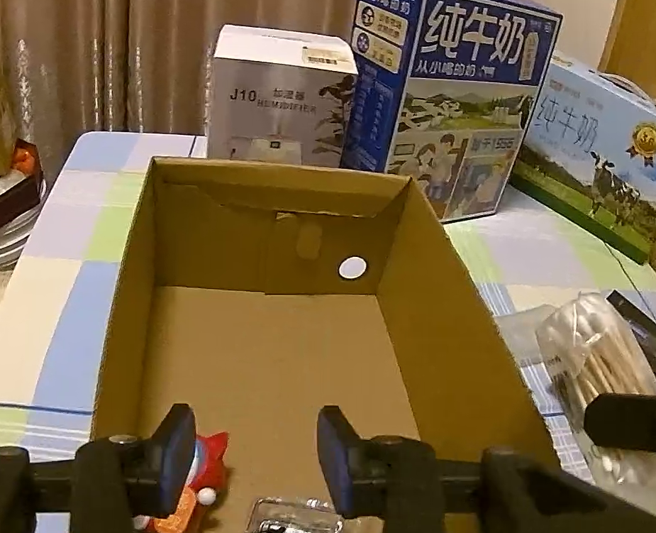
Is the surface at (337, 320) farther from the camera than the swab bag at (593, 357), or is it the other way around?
the surface at (337, 320)
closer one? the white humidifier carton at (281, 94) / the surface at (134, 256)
the surface at (134, 256)
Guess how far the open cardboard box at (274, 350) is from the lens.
about 42.4 cm
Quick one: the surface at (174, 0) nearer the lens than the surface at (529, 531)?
no
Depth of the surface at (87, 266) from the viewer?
about 45.7 cm
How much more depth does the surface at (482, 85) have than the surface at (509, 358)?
about 24.4 cm
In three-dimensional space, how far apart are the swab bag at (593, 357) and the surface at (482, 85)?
about 42.4 cm
